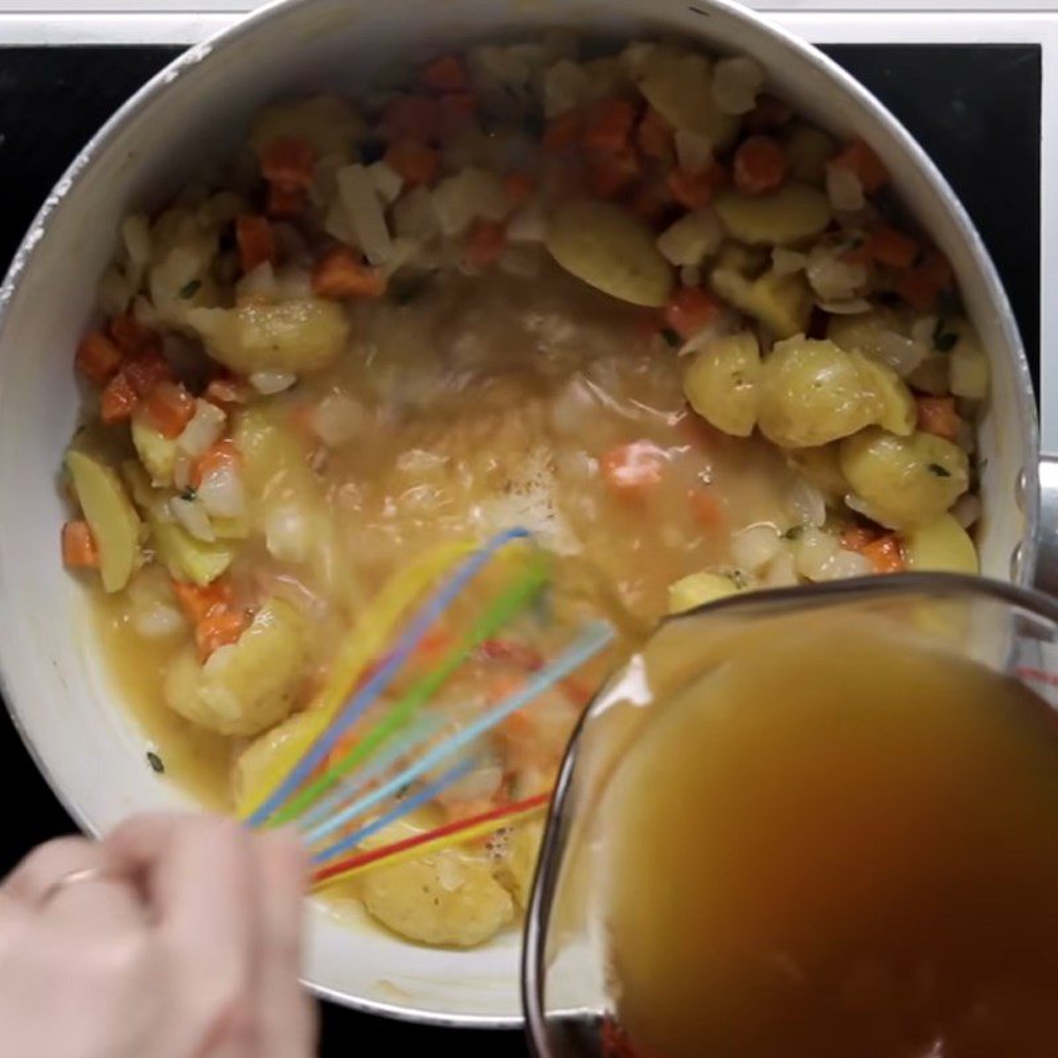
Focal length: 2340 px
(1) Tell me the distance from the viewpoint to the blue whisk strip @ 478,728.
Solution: Relative to the camera, the blue whisk strip @ 478,728 sits at a depth of 54.9 cm.
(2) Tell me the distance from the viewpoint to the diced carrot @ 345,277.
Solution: Relative to the camera, the diced carrot @ 345,277 sits at a depth of 55.3 cm.
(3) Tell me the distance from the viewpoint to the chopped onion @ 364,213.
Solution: Relative to the camera, the chopped onion @ 364,213 sits at a depth of 55.4 cm.
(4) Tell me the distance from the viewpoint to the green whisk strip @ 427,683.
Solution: Relative to the camera, the green whisk strip @ 427,683 sits at a depth of 55.1 cm.
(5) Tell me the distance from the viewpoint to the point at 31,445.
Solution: Relative to the camera, the point at 31,445 sits at a depth of 53.9 cm.
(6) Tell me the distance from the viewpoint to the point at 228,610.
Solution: Relative to the camera, the point at 228,610 sits at a depth of 56.0 cm.
